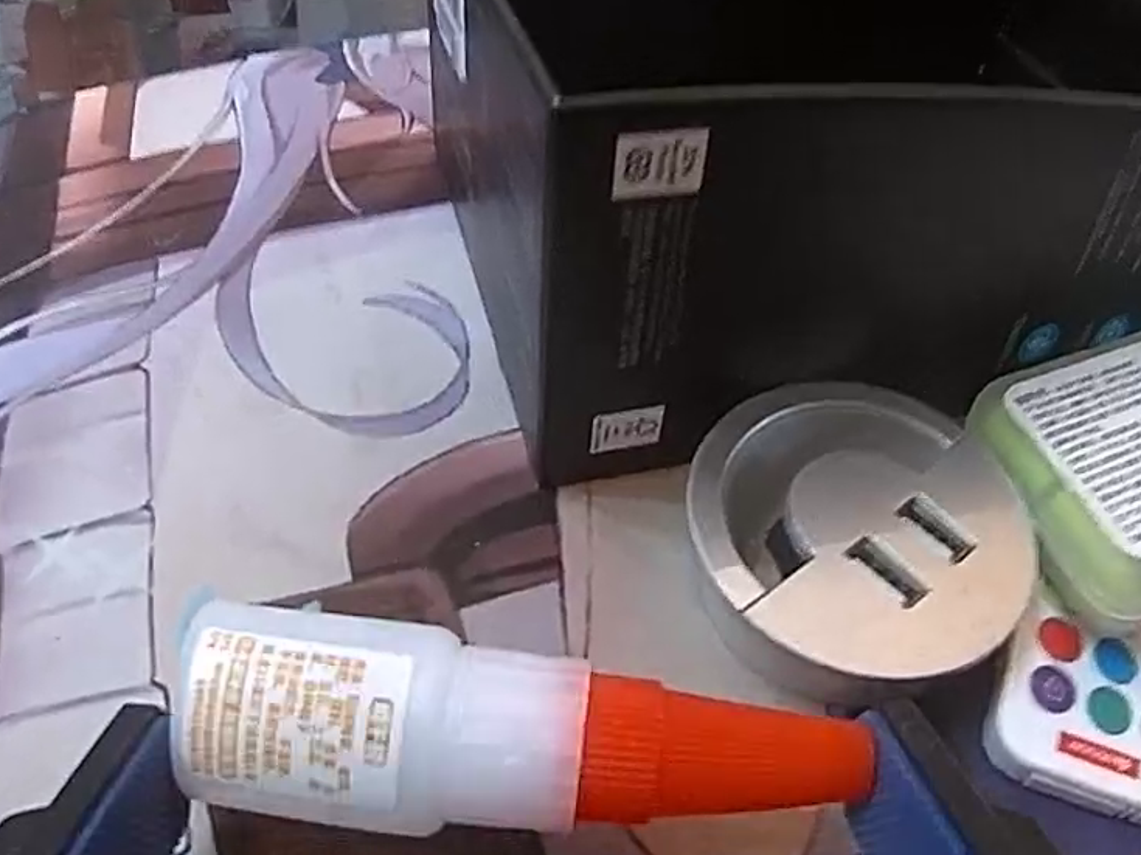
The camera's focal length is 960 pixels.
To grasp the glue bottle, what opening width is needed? 2.0 centimeters
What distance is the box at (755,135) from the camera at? 12.1 centimeters
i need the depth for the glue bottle 10.3 centimeters
